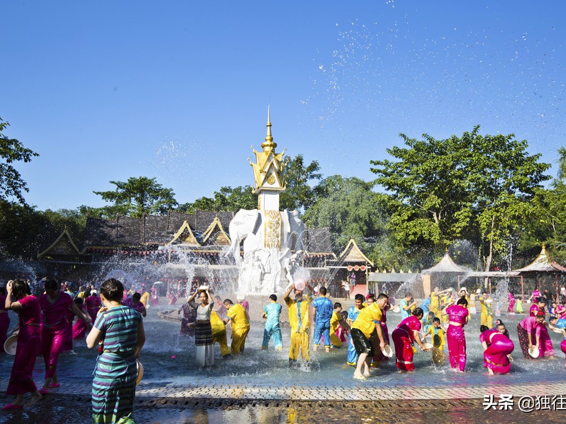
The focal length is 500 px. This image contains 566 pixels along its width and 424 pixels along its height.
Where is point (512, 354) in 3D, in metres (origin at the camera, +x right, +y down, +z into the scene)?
(5.22, 3.25, 11.45)

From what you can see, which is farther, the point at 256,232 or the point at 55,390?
the point at 256,232

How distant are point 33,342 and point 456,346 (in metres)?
6.98

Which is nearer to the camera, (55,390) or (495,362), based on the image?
(55,390)

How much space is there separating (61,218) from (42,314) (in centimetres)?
5006

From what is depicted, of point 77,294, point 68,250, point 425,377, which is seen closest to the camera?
point 425,377

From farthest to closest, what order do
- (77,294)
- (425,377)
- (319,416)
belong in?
(77,294), (425,377), (319,416)

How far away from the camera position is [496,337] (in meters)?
9.00

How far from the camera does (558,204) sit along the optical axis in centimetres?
3239

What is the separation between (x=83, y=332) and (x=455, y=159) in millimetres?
31786

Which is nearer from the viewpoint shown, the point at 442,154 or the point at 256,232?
the point at 256,232

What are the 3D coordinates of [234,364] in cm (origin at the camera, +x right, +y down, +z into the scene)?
(-93, 292, 963)

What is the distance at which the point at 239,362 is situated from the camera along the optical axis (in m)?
9.84

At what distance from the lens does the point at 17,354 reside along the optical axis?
641cm

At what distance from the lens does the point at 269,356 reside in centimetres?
1066

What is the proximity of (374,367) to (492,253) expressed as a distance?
32212 millimetres

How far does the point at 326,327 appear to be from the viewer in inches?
443

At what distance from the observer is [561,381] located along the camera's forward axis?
8466mm

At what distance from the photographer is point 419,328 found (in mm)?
9368

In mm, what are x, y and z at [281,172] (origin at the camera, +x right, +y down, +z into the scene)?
(-49, -1507, 19329)

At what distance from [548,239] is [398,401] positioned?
3191 centimetres

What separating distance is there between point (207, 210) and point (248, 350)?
46266 mm

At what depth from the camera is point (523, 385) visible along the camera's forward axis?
8075 mm
